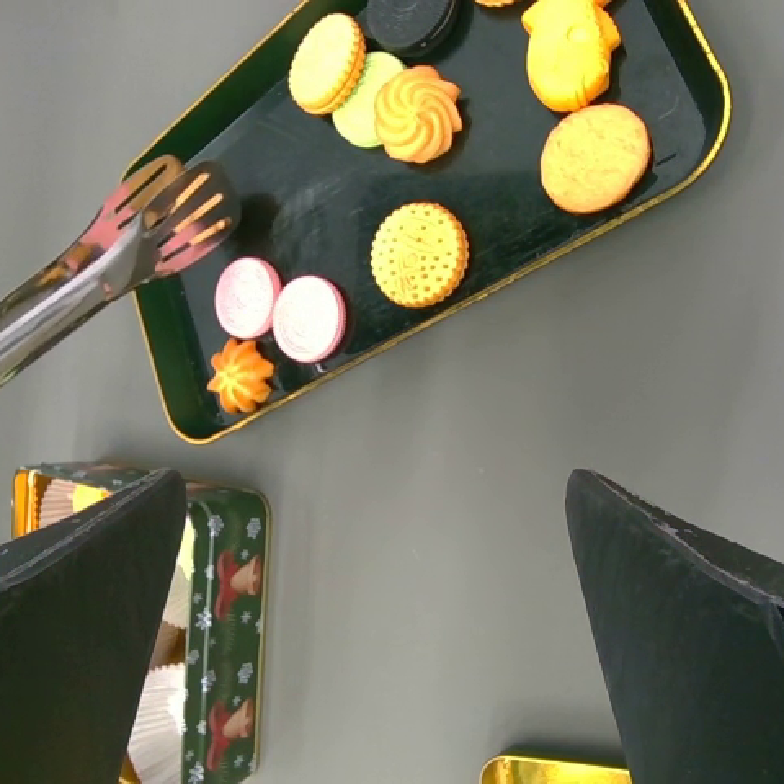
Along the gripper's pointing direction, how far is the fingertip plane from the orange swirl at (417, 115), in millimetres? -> 202 mm
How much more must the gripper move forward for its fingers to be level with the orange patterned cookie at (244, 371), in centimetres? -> 15.7 cm
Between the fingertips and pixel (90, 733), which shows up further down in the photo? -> pixel (90, 733)
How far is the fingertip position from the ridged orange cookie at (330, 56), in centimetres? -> 25.2 cm
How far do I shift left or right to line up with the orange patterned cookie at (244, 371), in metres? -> 0.076 m to the left
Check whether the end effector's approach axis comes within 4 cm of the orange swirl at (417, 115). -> yes
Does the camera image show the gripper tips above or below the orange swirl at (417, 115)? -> below
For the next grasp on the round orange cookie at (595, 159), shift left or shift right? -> right
